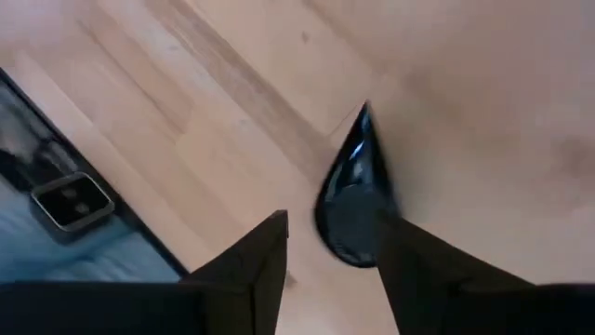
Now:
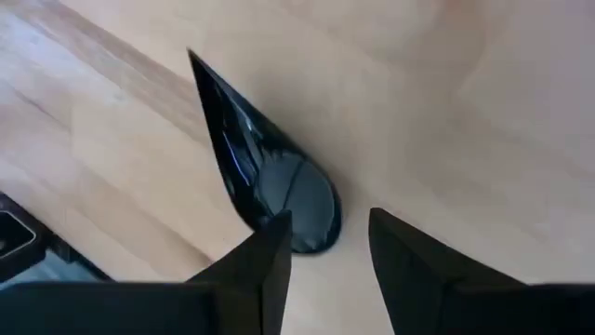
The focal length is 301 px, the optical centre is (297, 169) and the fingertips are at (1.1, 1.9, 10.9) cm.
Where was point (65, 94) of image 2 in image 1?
[189, 104]
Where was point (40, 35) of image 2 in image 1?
[179, 47]
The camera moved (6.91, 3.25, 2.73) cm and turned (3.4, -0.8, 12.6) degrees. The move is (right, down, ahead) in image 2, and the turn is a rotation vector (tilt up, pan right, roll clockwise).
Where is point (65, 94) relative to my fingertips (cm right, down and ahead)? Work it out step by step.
Match in image 1: (189, 104)
Lens distortion: small
With the camera's turn undone = (189, 104) rotated by (-3.4, 0.8, -12.6) degrees = (185, 147)
Disparity in x = 185 - 65 = 120 px
Pixels from centre = 185 - 297 = -112 px
Depth = (focal length * move right - pixels from centre * move ahead) / disparity = (301 * 6.91 - (-112) * 2.73) / 120 = (2079.91 - (-305.76)) / 120 = 2385.67 / 120 = 19.9 cm
Right of the camera ~ -15.5 cm
Down from the camera ~ -5.0 cm
From the fingertips = (right, down, depth) - fingertips = (-15.5, -5.0, 19.9) - (1.1, 1.9, 10.9) = (-16.6, -6.9, 9.0) cm
Between the fingers? no
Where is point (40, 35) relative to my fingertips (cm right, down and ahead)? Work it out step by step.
Match in image 1: (179, 47)
Lens distortion: small
With the camera's turn undone = (179, 47) rotated by (-3.4, 0.8, -12.6) degrees = (165, 95)
Disparity in x = 165 - 40 = 125 px
Pixels from centre = 165 - 297 = -132 px
Depth = (focal length * move right - pixels from centre * move ahead) / disparity = (301 * 6.91 - (-132) * 2.73) / 125 = (2079.91 - (-360.36)) / 125 = 2440.27 / 125 = 19.5 cm
Right of the camera ~ -16.9 cm
Down from the camera ~ -8.7 cm
From the fingertips = (right, down, depth) - fingertips = (-16.9, -8.7, 19.5) - (1.1, 1.9, 10.9) = (-18.0, -10.6, 8.6) cm
Between the fingers? no
